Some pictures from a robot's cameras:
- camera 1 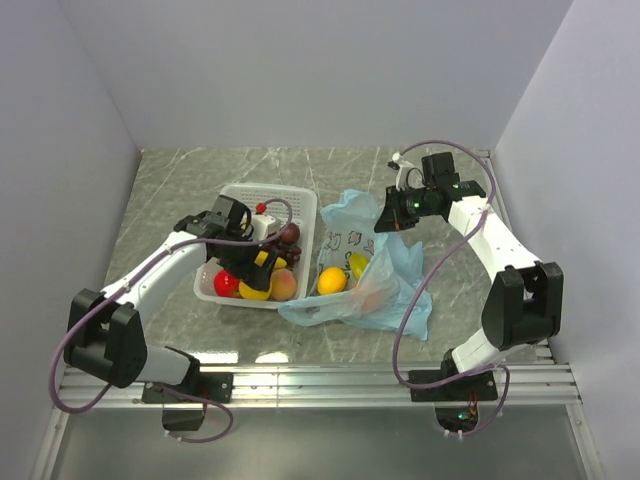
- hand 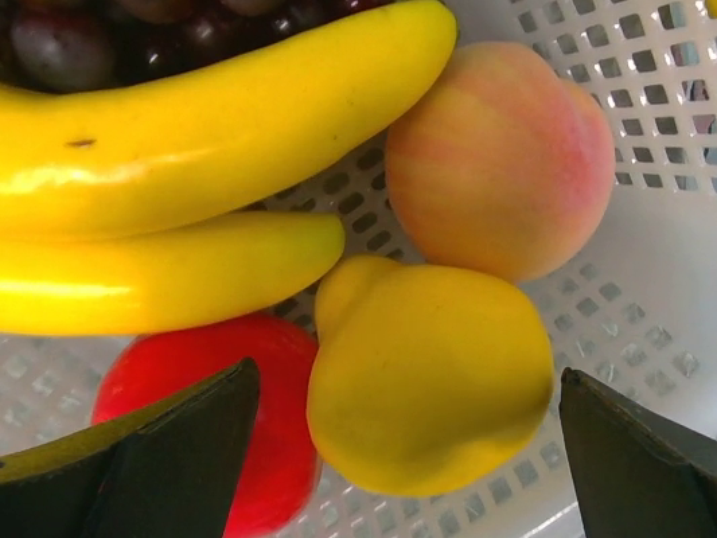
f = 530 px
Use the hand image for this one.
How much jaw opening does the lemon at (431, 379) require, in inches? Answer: 2.6 inches
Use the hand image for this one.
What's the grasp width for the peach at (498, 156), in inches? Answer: 2.6 inches
